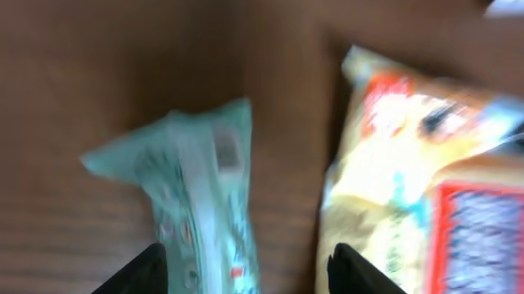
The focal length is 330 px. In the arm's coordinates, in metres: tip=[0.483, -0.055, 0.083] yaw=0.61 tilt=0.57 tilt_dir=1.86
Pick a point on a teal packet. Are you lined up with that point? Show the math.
Teal packet: at (209, 207)
Where the gripper would land: (221, 234)
Error right in the picture ≈ -0.006 m
Error up in the picture ≈ 0.011 m
Picture right, in the arm's axes = (cos(yaw), sin(yaw)) = (cos(0.61), sin(0.61)) = (0.820, 0.573)
Picture up, in the arm's axes = (-sin(yaw), cos(yaw)) = (-0.573, 0.820)
Move = error right * picture right + error up * picture up = -0.006 * (0.820, 0.573) + 0.011 * (-0.573, 0.820) = (-0.011, 0.006) m
New position = tip + move = (0.483, -0.055) + (-0.011, 0.006) = (0.472, -0.049) m
Length of the move = sqrt((-0.011)^2 + 0.006^2) = 0.013 m
Lined up (within 0.02 m)? 0.013 < 0.02, so yes
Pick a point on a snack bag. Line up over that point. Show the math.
Snack bag: at (435, 197)
Where the gripper would land: (221, 234)
Error right in the picture ≈ 0.105 m
Error up in the picture ≈ 0.016 m
Picture right, in the arm's axes = (cos(yaw), sin(yaw)) = (cos(0.61), sin(0.61)) = (0.820, 0.573)
Picture up, in the arm's axes = (-sin(yaw), cos(yaw)) = (-0.573, 0.820)
Move = error right * picture right + error up * picture up = 0.105 * (0.820, 0.573) + 0.016 * (-0.573, 0.820) = (0.077, 0.073) m
New position = tip + move = (0.483, -0.055) + (0.077, 0.073) = (0.560, 0.018) m
Length of the move = sqrt(0.077^2 + 0.073^2) = 0.106 m
Lined up to begin with (within 0.02 m)? 0.106 >= 0.02, so no
